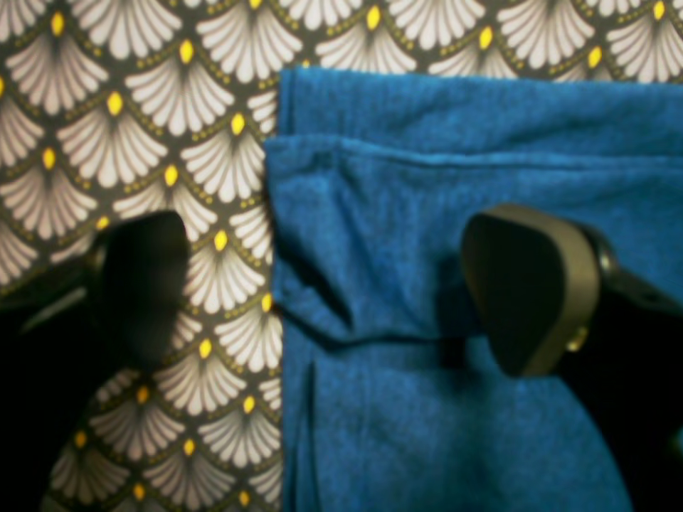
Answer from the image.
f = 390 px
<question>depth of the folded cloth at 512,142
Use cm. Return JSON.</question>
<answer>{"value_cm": 13.1}</answer>
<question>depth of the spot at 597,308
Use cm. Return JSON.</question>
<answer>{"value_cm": 6.7}</answer>
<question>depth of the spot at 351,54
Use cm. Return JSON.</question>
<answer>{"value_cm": 12.9}</answer>
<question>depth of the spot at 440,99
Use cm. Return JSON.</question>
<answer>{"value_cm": 12.8}</answer>
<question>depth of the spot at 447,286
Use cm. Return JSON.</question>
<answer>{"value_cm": 13.5}</answer>
